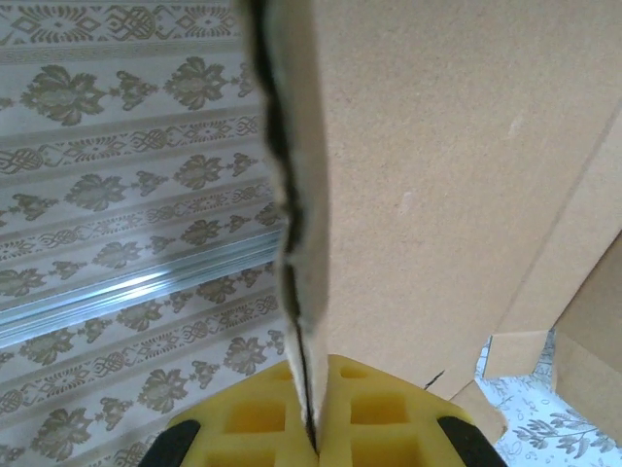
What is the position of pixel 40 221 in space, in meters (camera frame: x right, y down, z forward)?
(-0.350, -0.015, 0.480)

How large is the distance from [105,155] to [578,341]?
50.9cm

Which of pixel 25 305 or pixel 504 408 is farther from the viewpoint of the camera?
pixel 25 305

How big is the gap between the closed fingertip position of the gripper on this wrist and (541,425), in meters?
0.348

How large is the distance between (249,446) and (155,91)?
441mm

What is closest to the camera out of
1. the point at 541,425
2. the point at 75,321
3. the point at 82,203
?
the point at 541,425

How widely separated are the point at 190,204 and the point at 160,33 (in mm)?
267

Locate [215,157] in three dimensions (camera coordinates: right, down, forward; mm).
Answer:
(-140, -108, 538)

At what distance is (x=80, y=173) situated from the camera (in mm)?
456

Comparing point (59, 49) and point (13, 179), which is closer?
point (59, 49)

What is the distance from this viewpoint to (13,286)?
541 millimetres

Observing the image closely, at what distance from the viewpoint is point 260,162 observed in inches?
23.38

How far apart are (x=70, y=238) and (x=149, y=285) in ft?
0.539

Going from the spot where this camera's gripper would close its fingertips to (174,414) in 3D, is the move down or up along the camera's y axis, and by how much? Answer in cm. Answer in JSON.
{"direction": "down", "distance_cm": 23.6}

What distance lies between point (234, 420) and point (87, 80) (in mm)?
420

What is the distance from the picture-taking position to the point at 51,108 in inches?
15.04

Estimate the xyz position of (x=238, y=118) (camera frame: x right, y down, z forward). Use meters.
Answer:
(-0.100, -0.153, 0.505)

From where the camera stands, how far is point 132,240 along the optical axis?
590 millimetres

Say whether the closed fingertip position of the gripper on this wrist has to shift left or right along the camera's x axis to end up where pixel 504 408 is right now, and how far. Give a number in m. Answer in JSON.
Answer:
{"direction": "right", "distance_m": 0.187}

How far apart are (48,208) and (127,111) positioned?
17.1 centimetres

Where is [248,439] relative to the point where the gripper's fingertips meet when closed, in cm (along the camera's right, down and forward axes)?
(-1.2, -0.2, -3.2)

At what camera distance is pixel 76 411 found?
53.9cm

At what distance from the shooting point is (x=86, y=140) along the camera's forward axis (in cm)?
42.7

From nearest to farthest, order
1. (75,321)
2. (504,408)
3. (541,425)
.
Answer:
(541,425)
(504,408)
(75,321)

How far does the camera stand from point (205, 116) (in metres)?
0.478

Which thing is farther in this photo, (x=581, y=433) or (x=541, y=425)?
(x=541, y=425)

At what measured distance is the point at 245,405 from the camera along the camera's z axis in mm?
71
